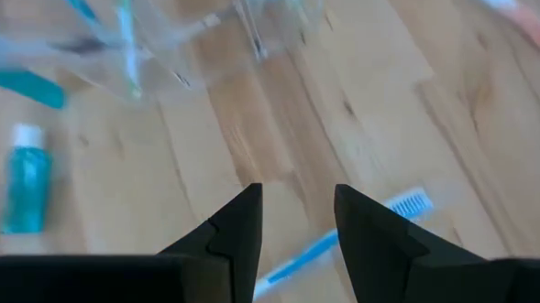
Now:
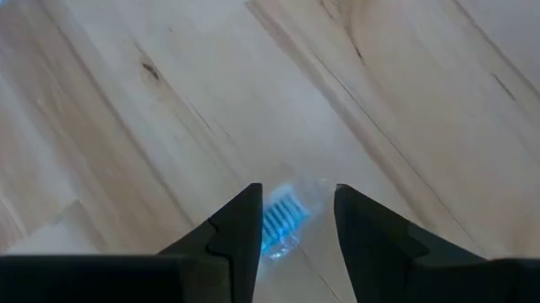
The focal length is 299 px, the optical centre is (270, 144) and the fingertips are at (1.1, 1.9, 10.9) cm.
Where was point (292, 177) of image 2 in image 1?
[423, 184]
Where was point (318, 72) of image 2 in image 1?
[447, 131]
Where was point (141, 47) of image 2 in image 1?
[345, 94]
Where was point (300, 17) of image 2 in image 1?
[443, 99]
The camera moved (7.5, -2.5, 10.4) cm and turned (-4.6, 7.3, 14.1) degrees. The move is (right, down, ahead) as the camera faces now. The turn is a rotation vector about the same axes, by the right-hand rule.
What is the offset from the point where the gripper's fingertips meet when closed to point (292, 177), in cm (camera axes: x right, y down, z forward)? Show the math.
Same point in image 1: (423, 184)
Lens distortion: small
With the camera's turn undone = (423, 184) rotated by (4.6, -7.3, -14.1) degrees = (380, 127)
Shift in x = 380 - 292 = 88 px
Pixels from centre = 380 - 270 = 110 px
Depth = (focal length * move right - pixels from centre * move ahead) / shift = (299 * 7.5 - 110 * 10.4) / 88 = (2242.5 - 1144) / 88 = 1098.5 / 88 = 12.5 cm
Right of the camera = (x - centre x) * depth / focal length = (292 - 270) * 12.5 / 299 = 0.9 cm
Down from the camera = (y - centre y) * depth / focal length = (177 - 144) * 12.5 / 299 = 1.4 cm
Offset = (right, down, depth) - fingertips = (0.9, 1.4, 12.5) - (1.1, 1.9, 10.9) = (-0.2, -0.5, 1.6) cm
Would the fingertips close on that exact spot? no
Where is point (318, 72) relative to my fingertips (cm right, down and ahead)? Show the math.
Same point in image 1: (447, 131)
Lens distortion: small
With the camera's turn undone = (447, 131) rotated by (4.6, -7.3, -14.1) degrees = (390, 72)
Shift in x = 390 - 318 = 72 px
Pixels from centre = 390 - 270 = 120 px
Depth = (focal length * move right - pixels from centre * move ahead) / shift = (299 * 7.5 - 120 * 10.4) / 72 = (2242.5 - 1248) / 72 = 994.5 / 72 = 13.8 cm
Right of the camera = (x - centre x) * depth / focal length = (318 - 270) * 13.8 / 299 = 2.2 cm
Down from the camera = (y - centre y) * depth / focal length = (72 - 144) * 13.8 / 299 = -3.3 cm
Offset = (right, down, depth) - fingertips = (2.2, -3.3, 13.8) - (1.1, 1.9, 10.9) = (1.1, -5.2, 2.9) cm
Would the fingertips close on that exact spot? no
